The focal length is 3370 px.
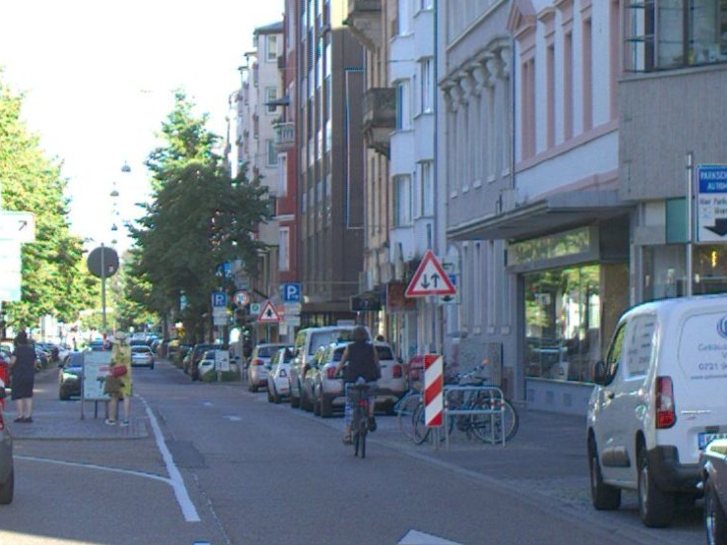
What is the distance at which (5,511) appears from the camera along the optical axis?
28399mm

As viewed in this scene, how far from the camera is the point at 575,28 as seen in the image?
68.7 metres

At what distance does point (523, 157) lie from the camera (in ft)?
259

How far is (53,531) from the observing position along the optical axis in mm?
25484

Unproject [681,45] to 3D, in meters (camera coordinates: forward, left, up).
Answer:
(55.84, -5.21, 3.69)

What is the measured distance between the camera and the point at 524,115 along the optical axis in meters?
79.1

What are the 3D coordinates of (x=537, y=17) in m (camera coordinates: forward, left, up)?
(72.73, -3.73, 5.44)

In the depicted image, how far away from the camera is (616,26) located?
2479 inches

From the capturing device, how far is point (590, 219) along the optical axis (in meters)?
65.5

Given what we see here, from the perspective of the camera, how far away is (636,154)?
5987 centimetres

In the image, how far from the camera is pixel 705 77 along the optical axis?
54121mm
